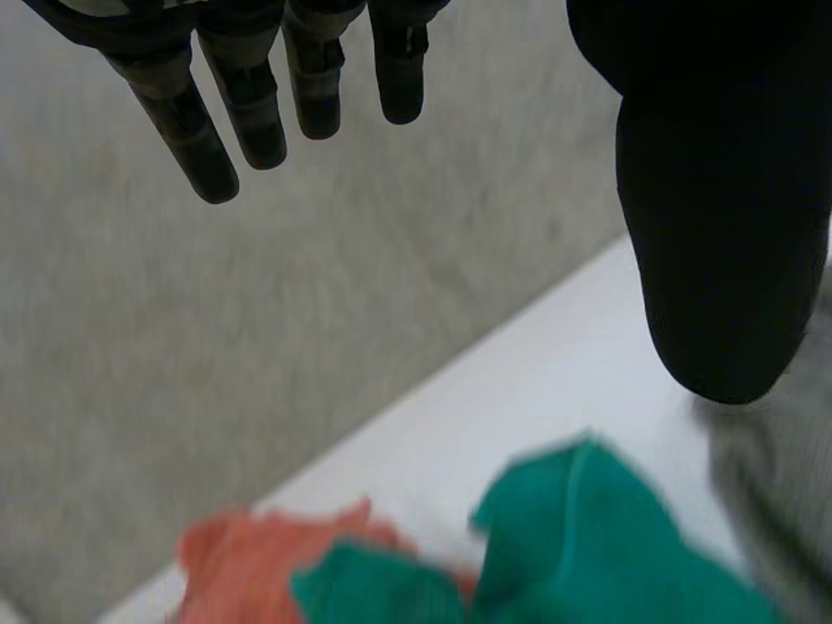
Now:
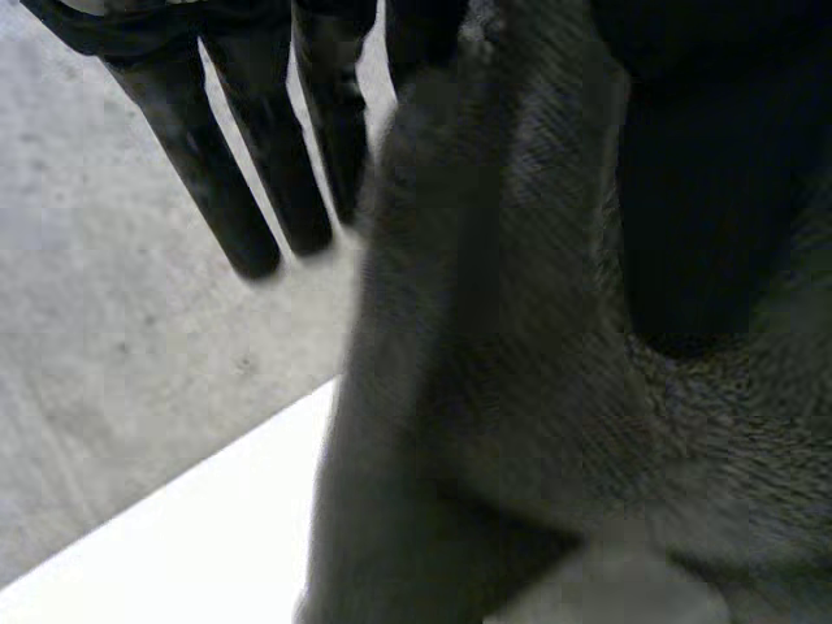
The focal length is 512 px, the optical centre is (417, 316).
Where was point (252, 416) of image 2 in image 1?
[558, 270]
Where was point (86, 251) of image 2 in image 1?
[437, 142]
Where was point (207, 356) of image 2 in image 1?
[523, 222]
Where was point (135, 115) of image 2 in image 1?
[457, 15]
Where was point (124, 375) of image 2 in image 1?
[470, 238]
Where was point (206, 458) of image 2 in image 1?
[528, 303]
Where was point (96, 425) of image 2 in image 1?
[457, 277]
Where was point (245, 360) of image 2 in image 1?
[550, 224]
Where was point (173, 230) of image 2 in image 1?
[492, 116]
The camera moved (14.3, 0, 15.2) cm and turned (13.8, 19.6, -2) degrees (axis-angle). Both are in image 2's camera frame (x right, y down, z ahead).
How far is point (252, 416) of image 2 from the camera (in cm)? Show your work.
In image 1: (558, 270)
Lens distortion: small
With the camera's turn undone = (558, 270) rotated by (-13.8, -19.6, 2) degrees = (378, 396)
Parallax in x = 378 - 252 = 126 px
Pixels from centre = 378 - 417 = -39 px
Depth = (focal length * move right - pixels from centre * move ahead) / parallax = (512 * 14.3 - (-39) * 15.2) / 126 = (7321.6 - (-592.8)) / 126 = 7914.4 / 126 = 62.8 cm
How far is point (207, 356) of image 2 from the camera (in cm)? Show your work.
In image 1: (523, 222)
Lens distortion: small
With the camera's turn undone = (523, 222) rotated by (-13.8, -19.6, 2) degrees = (346, 349)
Parallax in x = 346 - 207 = 139 px
Pixels from centre = 346 - 417 = -71 px
Depth = (focal length * move right - pixels from centre * move ahead) / parallax = (512 * 14.3 - (-71) * 15.2) / 139 = (7321.6 - (-1079.2)) / 139 = 8400.8 / 139 = 60.4 cm
